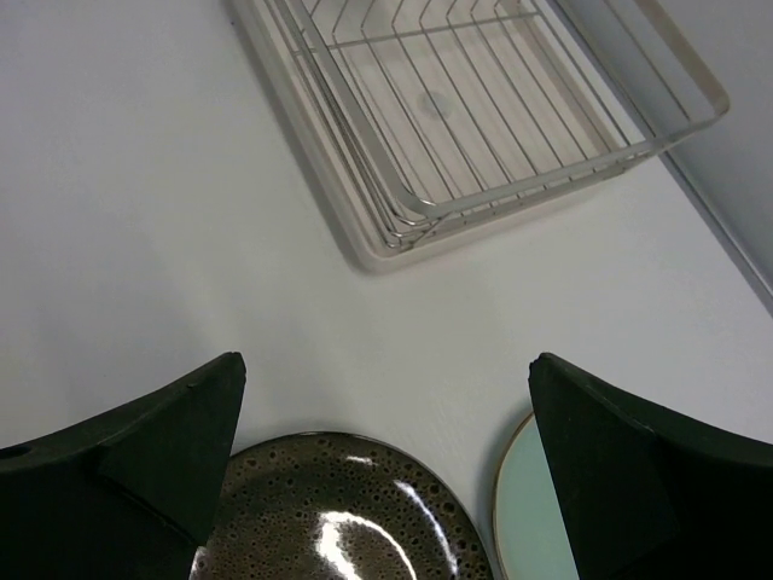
Which of the mint-green plate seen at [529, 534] and the dish rack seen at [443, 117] sits nearer to my fingertips?
(A) the mint-green plate
(B) the dish rack
(A) the mint-green plate
